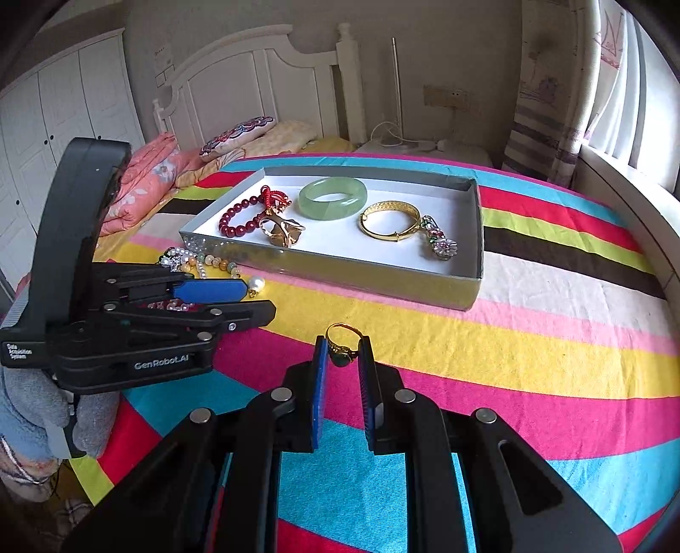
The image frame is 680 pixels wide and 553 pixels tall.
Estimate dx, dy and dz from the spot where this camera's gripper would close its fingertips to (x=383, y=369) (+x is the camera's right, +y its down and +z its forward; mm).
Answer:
(14, -4, -36)

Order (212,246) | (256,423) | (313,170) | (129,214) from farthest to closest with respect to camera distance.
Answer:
(129,214), (313,170), (212,246), (256,423)

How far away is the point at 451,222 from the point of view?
245mm

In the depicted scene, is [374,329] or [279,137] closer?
[374,329]

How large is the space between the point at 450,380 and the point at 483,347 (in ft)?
0.11

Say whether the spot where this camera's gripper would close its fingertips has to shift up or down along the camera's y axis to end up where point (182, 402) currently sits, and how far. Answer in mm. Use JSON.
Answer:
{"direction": "down", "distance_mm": 47}

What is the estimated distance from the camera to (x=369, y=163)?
38.9cm

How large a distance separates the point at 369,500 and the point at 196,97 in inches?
72.19

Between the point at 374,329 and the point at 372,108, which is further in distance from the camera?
the point at 372,108

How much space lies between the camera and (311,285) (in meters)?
0.21

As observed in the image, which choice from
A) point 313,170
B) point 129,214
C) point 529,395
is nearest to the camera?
point 529,395

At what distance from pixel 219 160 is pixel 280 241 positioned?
3.019 feet

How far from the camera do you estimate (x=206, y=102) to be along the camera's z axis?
112.9cm

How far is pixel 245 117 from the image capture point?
1143 mm

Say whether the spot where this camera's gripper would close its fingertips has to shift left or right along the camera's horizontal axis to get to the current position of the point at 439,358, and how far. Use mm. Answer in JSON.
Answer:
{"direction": "right", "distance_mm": 59}

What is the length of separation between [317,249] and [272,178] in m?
0.19

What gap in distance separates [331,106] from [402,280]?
1122 millimetres

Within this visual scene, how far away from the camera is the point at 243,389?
0.485 feet

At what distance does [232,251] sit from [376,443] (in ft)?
0.67

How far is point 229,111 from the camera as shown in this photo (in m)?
1.14

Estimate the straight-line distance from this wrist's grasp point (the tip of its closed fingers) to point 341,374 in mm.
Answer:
29

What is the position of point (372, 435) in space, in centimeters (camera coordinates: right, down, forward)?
(0.9, 4.4, 6.6)

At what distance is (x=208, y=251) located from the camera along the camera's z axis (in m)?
0.24

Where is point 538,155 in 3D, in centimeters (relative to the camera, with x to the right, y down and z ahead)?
(57.4, -36.5, 53.8)

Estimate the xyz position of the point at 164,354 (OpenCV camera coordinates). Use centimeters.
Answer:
(-7.6, 3.1, 9.0)

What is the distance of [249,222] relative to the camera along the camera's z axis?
10.46 inches

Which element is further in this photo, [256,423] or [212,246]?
[212,246]
